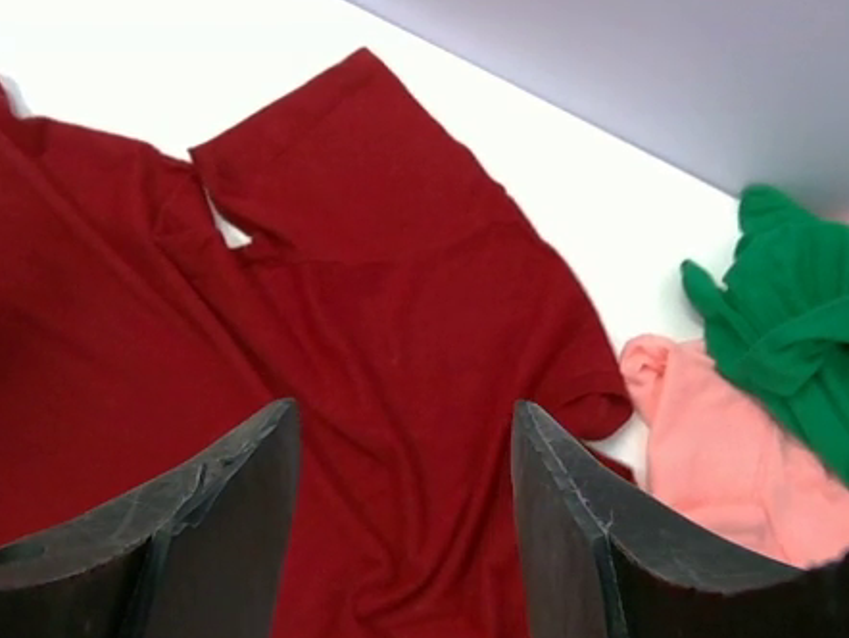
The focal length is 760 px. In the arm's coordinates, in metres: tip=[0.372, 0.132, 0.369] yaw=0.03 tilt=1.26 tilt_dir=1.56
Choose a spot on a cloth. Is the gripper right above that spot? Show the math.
Cloth: at (79, 333)
Going straight down, the gripper lands at: (363, 560)
Error right in the image ≈ -0.197 m
Error up in the image ≈ 0.143 m
Image right, in the arm's axes = (cos(yaw), sin(yaw)) = (cos(0.03), sin(0.03)) = (1.000, 0.030)
Image up, in the arm's axes = (-sin(yaw), cos(yaw)) = (-0.030, 1.000)
Move = error right · image right + error up · image up = -0.197 · (1.000, 0.030) + 0.143 · (-0.030, 1.000) = (-0.201, 0.137) m
Target = tip + move = (0.372, 0.132) + (-0.201, 0.137) = (0.171, 0.269) m
Distance to move = √((-0.201)² + 0.137²) = 0.243 m
Lined up (within 0.02 m)? 0.243 ≥ 0.02, so no
